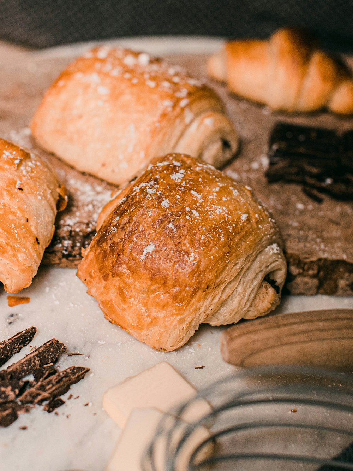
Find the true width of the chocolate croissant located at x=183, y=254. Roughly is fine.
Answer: The real-world width of the chocolate croissant located at x=183, y=254 is close to 80 millimeters.
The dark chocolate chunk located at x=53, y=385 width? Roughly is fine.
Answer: The estimated width of the dark chocolate chunk located at x=53, y=385 is 9 millimeters.
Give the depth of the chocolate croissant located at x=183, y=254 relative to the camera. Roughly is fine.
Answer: Relative to the camera, the chocolate croissant located at x=183, y=254 sits at a depth of 301 millimeters.
